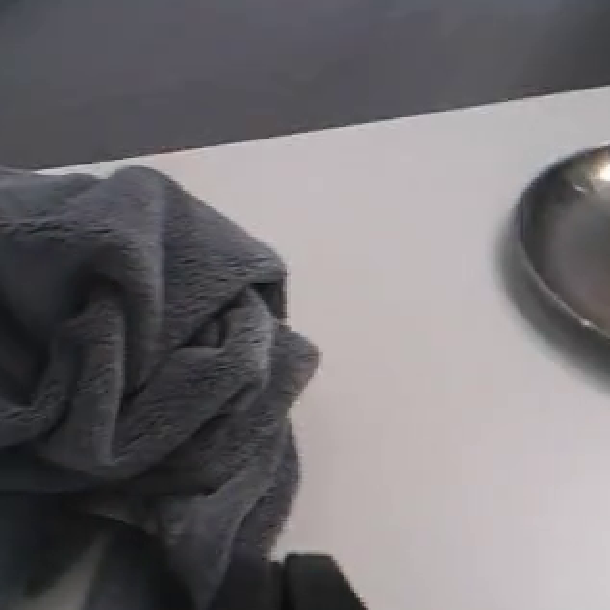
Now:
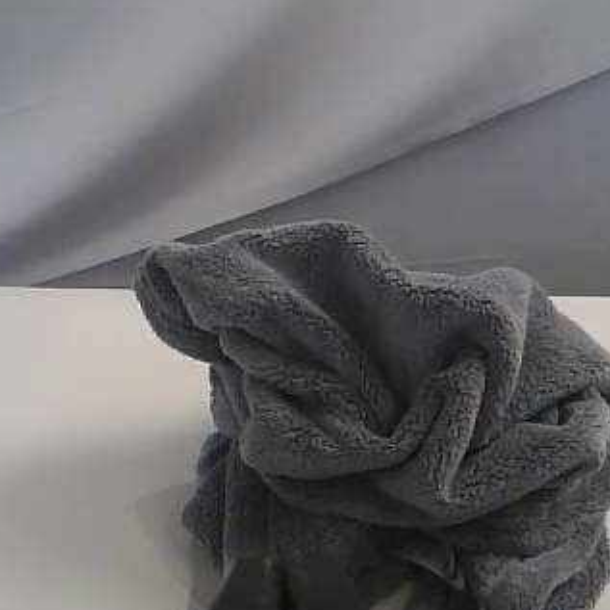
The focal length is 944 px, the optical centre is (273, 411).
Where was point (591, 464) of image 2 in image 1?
[256, 383]
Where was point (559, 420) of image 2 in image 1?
[218, 337]
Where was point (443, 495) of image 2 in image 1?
[104, 459]
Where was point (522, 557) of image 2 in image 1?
[206, 492]
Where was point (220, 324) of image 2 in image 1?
out of view
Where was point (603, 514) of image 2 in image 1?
[282, 419]
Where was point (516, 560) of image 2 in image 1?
[200, 498]
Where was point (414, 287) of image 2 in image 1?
[16, 226]
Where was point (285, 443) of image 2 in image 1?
out of view
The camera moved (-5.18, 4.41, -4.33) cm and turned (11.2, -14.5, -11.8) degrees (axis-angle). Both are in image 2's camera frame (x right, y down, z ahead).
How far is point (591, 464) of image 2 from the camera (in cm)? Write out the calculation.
In image 1: (256, 383)
Lens distortion: small
Corrected for the turn = (256, 383) rotated by (-11.2, 14.5, 11.8) degrees = (486, 593)
Shift in y = 593 - 464 = 129 px
Pixels from centre = 593 - 411 = 182 px
Depth = (focal length * move down - pixels from centre * move ahead) / shift = (944 * 4.41 - 182 * (-4.33)) / 129 = (4163.04 - (-788.06)) / 129 = 4951.1 / 129 = 38.4 cm
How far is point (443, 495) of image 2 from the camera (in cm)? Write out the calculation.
In image 1: (104, 459)
Lens distortion: small
Corrected for the turn = (104, 459) rotated by (-11.2, 14.5, 11.8) degrees = (317, 634)
Shift in y = 634 - 495 = 139 px
Pixels from centre = 634 - 411 = 223 px
Depth = (focal length * move down - pixels from centre * move ahead) / shift = (944 * 4.41 - 223 * (-4.33)) / 139 = (4163.04 - (-965.59)) / 139 = 5128.63 / 139 = 36.9 cm
